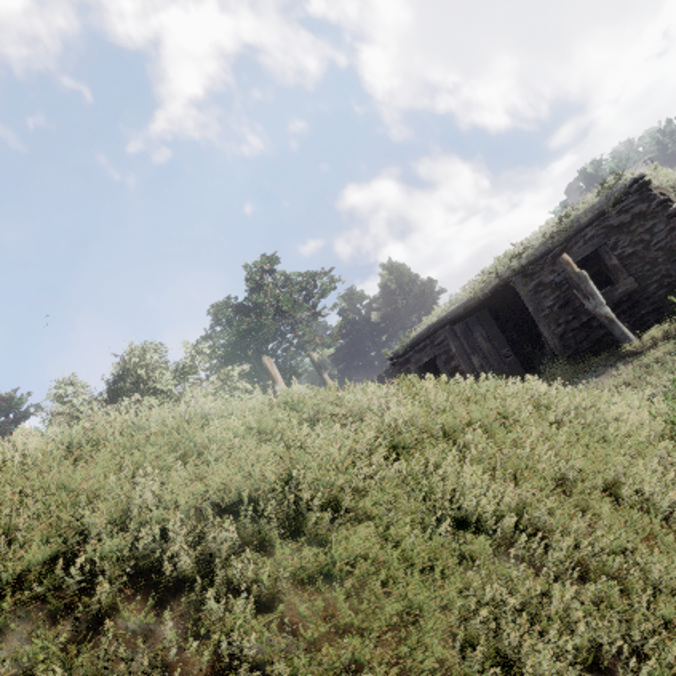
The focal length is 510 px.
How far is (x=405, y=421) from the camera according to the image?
3592 millimetres

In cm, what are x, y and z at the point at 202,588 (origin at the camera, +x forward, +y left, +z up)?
(220, 58, -106)

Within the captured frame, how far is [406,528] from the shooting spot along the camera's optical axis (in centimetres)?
263

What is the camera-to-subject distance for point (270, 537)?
8.14 feet

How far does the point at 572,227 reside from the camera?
11491 mm

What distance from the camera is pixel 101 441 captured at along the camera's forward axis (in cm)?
310

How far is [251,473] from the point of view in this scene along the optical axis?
278cm

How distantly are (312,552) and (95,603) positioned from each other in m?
0.90

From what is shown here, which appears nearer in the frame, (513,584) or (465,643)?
(465,643)

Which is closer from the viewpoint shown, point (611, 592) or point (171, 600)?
point (171, 600)

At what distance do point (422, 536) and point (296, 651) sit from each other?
3.08 ft

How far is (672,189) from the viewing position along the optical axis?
10616 millimetres

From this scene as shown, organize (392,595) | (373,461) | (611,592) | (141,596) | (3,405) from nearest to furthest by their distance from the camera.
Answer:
(141,596) → (392,595) → (611,592) → (373,461) → (3,405)

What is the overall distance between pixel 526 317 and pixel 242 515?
19575 mm

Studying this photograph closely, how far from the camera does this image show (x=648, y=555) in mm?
2932

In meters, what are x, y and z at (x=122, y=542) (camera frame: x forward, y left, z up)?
(2.12, 0.88, -0.83)

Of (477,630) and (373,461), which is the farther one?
(373,461)

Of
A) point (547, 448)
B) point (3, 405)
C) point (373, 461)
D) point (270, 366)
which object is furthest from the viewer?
point (3, 405)

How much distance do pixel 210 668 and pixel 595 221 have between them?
38.3ft

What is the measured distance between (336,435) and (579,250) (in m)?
10.0

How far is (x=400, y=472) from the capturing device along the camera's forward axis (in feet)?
10.4

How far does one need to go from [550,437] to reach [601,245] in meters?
8.78

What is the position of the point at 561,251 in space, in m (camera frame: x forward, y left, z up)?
(11.85, -5.18, 2.01)
